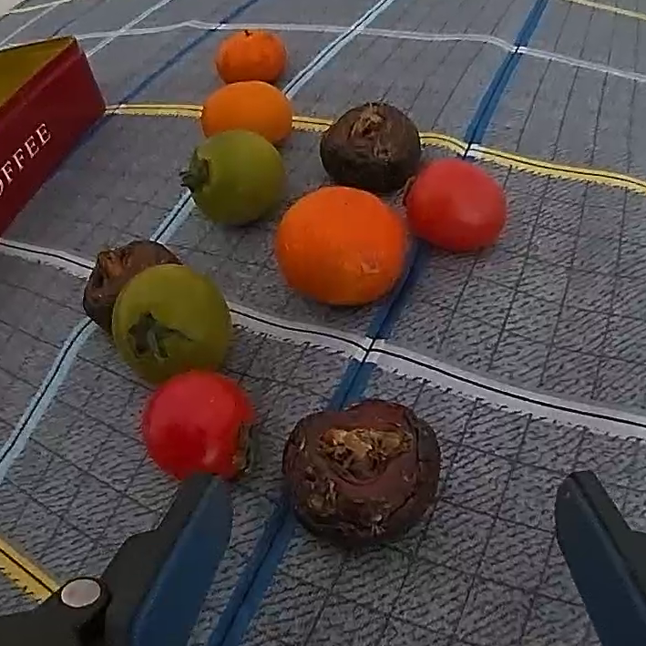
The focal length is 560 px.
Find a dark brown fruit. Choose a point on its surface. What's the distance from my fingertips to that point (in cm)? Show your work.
Where the fingertips would meet: at (393, 486), depth ≈ 12.9 cm
Dark brown fruit: at (362, 468), depth ≈ 12.7 cm
Ahead = object depth - fingertip depth = 12.7 - 12.9 = -0.2 cm
Right of the fingertips ≈ -0.7 cm
Down from the fingertips ≈ -0.5 cm
Distance = √(ahead² + right² + down²) = √((-0.2)² + (-0.7)² + (-0.5)²) = 0.9 cm
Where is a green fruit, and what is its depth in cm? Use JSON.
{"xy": [236, 172], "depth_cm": 18.7}
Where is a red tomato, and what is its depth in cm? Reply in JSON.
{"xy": [195, 415], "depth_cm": 13.5}
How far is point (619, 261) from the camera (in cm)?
18.7
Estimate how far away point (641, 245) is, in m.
0.19
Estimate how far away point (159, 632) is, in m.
0.07
